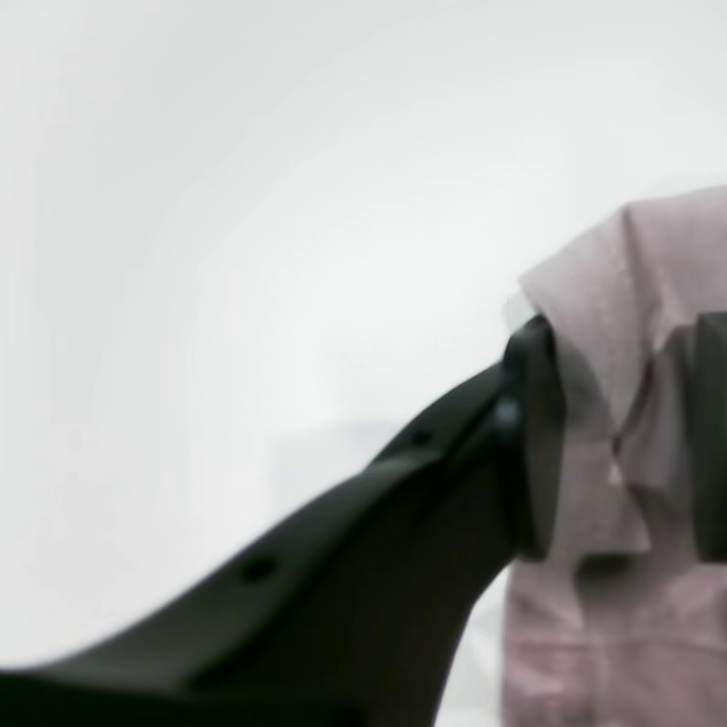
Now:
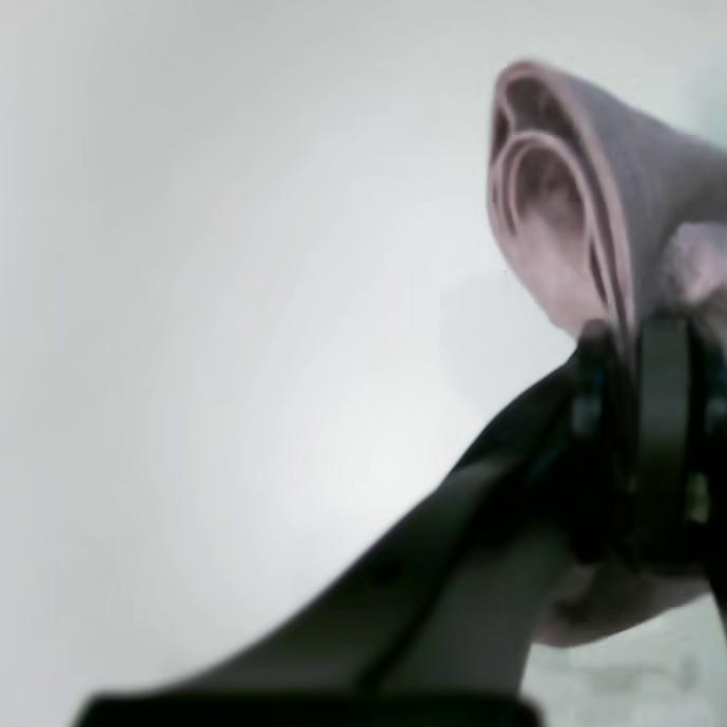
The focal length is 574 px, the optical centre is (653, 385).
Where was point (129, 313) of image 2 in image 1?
out of view
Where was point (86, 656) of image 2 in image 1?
out of view
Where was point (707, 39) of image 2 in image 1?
out of view
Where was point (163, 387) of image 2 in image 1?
out of view
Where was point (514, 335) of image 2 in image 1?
out of view
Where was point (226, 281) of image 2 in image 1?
out of view
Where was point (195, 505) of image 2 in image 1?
out of view
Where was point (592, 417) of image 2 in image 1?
on the gripper
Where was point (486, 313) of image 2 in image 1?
out of view
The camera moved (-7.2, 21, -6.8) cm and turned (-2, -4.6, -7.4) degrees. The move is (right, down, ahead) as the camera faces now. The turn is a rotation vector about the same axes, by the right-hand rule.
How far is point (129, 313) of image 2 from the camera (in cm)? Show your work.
In image 1: out of view, so can't triangulate
Depth by eye ≈ 21.5 cm
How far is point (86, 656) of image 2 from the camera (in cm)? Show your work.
In image 1: out of view, so can't triangulate
Depth by eye ≈ 21.9 cm
